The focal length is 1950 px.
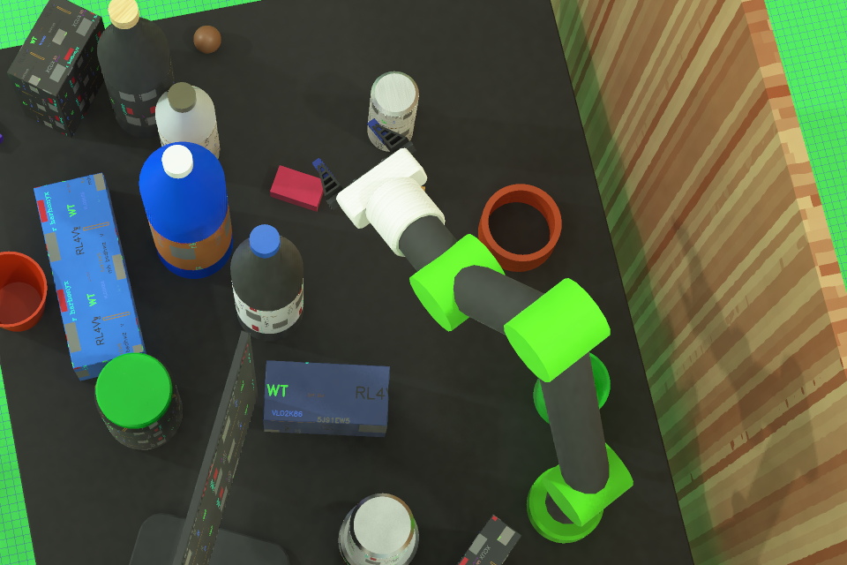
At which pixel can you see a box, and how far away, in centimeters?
(89, 273), 214.0 centimeters

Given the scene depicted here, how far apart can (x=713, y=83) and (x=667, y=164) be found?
0.245 meters

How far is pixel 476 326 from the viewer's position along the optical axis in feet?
7.288

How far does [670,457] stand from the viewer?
234.7 centimetres

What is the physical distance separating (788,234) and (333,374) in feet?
1.997

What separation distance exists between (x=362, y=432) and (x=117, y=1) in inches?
21.38

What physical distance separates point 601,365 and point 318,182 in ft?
1.271

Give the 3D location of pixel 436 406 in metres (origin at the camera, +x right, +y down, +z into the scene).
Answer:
(0.014, 0.140, 2.196)

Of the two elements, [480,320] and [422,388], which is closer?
[480,320]

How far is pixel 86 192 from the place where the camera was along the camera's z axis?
2162 mm

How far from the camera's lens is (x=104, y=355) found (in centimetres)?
211.9

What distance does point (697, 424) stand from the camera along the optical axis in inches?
85.73

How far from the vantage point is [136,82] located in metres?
2.071

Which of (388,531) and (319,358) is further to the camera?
(319,358)

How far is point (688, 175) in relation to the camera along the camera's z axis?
1995mm

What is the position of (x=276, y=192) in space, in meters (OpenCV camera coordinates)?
(-0.168, -0.102, 2.224)

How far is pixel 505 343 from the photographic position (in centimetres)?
221.8
